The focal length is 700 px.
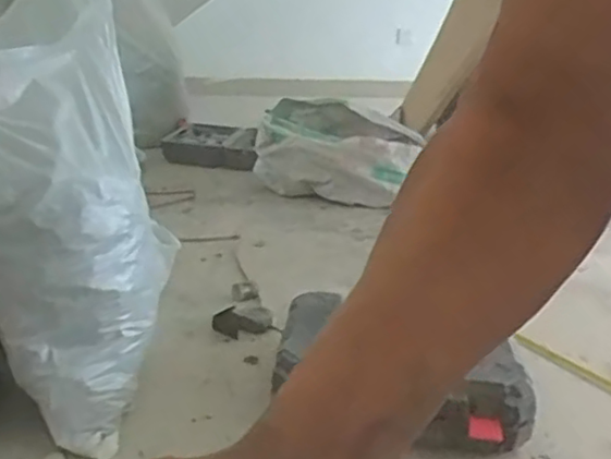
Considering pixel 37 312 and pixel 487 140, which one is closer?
pixel 487 140

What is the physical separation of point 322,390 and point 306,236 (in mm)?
1628

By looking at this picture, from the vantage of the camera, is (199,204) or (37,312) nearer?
(37,312)

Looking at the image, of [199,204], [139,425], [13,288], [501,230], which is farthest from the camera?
[199,204]

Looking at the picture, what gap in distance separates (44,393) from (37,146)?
37.9cm

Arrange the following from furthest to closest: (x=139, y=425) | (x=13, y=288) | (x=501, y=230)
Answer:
(x=139, y=425)
(x=13, y=288)
(x=501, y=230)

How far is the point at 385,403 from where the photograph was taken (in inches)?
12.14

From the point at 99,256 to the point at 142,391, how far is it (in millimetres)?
268

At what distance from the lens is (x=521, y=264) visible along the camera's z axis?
1.105ft

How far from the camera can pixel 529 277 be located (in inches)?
13.42

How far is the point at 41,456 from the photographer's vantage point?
1043mm

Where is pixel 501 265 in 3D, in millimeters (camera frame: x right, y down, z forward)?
(90, 16, 333)

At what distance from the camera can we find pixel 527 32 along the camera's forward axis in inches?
12.65

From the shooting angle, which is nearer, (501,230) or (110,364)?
(501,230)

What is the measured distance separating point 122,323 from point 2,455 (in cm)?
25.5

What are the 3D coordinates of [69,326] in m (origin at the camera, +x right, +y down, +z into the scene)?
(-0.360, 0.148, 1.059)

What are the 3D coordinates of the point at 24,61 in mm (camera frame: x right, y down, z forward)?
(-415, -247, 999)

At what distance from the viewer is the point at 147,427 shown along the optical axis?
1118 millimetres

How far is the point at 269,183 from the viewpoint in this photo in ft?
7.28

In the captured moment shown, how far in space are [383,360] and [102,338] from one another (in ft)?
2.91

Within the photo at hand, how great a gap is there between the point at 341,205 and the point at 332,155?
15.9 centimetres

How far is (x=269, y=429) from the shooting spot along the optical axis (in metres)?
0.30

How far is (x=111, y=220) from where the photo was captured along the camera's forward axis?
1092 mm
